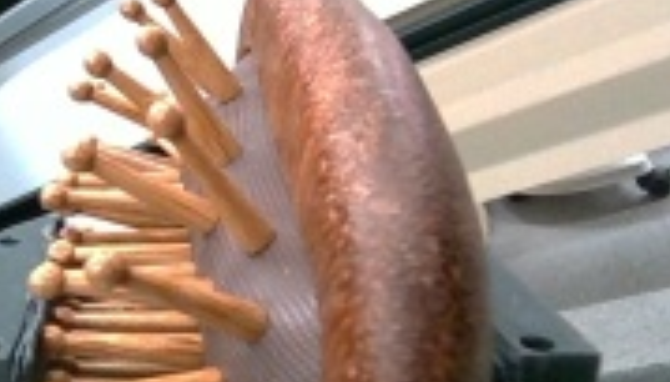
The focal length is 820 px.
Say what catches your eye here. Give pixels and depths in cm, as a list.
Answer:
- hairbrush (335, 327): 7.2 cm

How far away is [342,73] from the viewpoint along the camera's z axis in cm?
8.4

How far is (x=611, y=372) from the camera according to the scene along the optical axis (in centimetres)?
141.5

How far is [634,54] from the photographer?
4.168 ft

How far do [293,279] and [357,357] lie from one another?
0.061 feet

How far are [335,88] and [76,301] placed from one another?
0.039 meters

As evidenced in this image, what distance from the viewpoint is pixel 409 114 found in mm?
80

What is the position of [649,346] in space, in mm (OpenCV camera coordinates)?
(489, 252, 1431)

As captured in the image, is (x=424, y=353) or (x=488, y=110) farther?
(x=488, y=110)

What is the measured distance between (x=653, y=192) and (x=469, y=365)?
73.52 inches

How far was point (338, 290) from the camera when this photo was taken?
73mm

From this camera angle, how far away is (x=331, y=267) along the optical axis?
0.074 meters

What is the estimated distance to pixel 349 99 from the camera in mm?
81

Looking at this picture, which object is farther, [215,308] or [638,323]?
[638,323]

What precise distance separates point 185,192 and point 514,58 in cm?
123.9

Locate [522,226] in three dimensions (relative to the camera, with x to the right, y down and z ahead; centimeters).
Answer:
(40.0, 8.2, 194.2)

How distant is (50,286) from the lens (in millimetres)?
88
